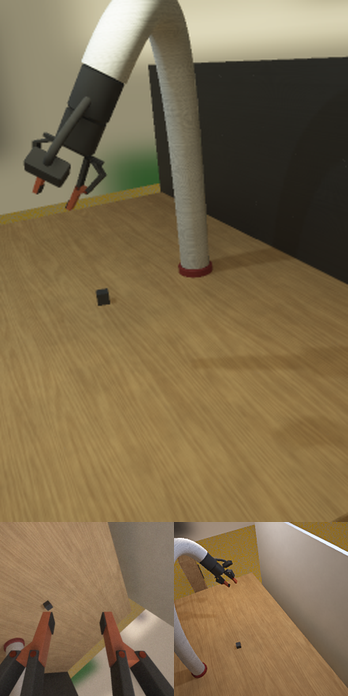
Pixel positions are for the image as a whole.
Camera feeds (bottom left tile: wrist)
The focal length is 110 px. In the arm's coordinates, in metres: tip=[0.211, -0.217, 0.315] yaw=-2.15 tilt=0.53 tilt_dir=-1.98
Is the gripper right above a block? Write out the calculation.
Block: at (47, 605)
Going straight down, the gripper lands at: (24, 548)
Gap right in the image ≈ 0.023 m
Gap up in the image ≈ -0.225 m
Image right, in the arm's axes = (cos(yaw), sin(yaw)) = (cos(-2.15), sin(-2.15)) = (-0.547, -0.837)
Image up, in the arm's axes = (-sin(yaw), cos(yaw)) = (0.837, -0.547)
Move = gap right × image right + gap up × image up = 0.023 × (-0.547, -0.837) + (-0.225) × (0.837, -0.547) = (-0.201, 0.104) m
Target = tip + move = (0.211, -0.217) + (-0.201, 0.104) = (0.010, -0.113) m
Length of the move = √((-0.201)² + 0.104²) = 0.226 m
Lined up (within 0.02 m)? 0.226 ≥ 0.02, so no
